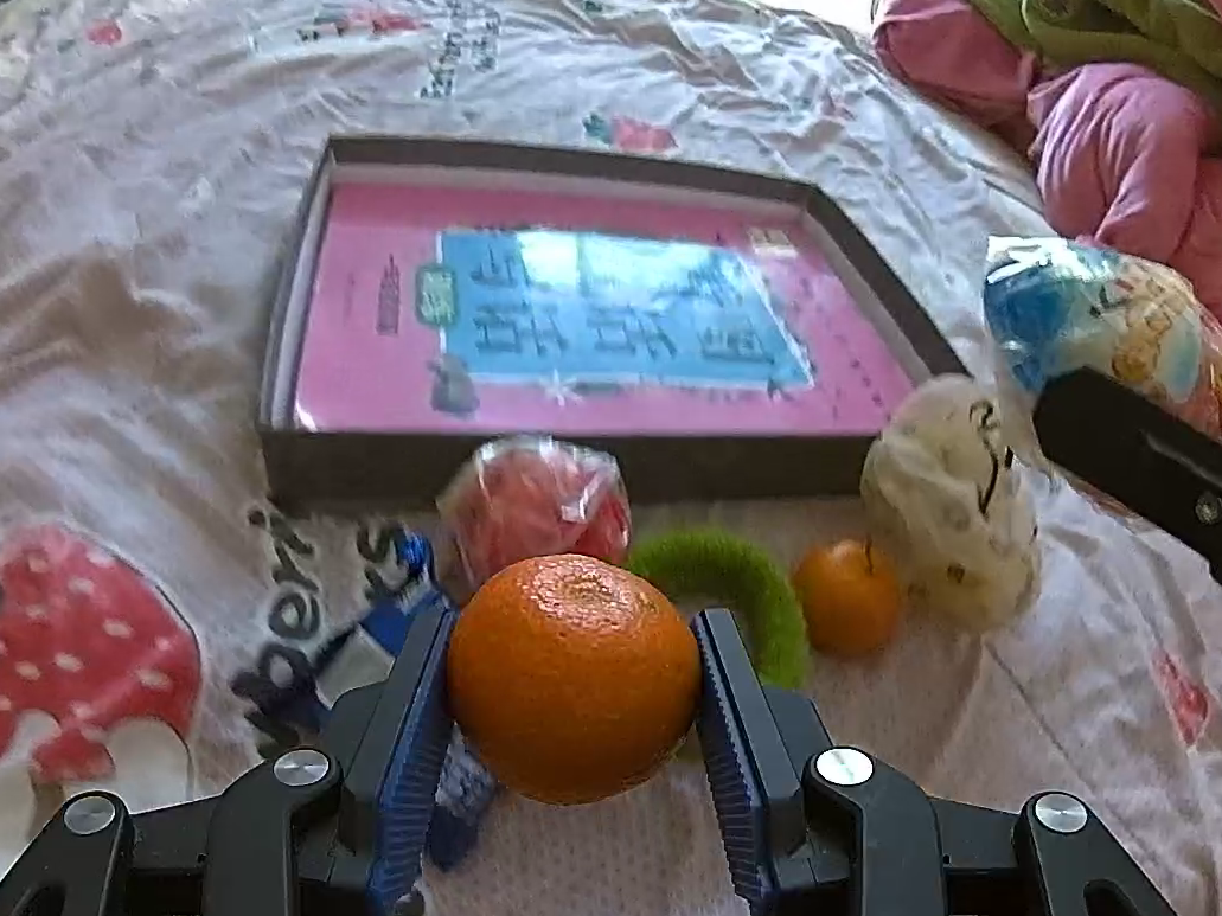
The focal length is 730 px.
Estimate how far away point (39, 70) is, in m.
0.403
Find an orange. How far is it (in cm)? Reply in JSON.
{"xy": [569, 660], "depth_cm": 9.6}
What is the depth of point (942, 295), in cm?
43.1
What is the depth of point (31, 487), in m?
0.196
